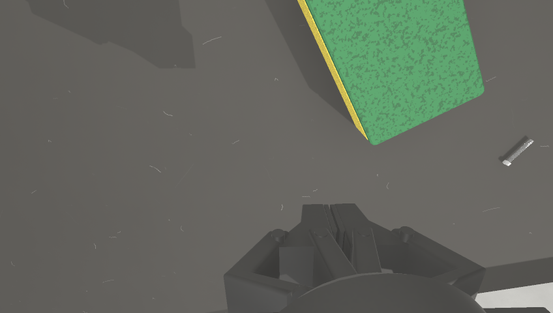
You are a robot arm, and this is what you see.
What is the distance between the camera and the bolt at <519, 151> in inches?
Approx. 7.4 inches.
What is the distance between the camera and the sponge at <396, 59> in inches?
Approx. 5.2 inches.
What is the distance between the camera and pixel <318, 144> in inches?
Approx. 7.5 inches.
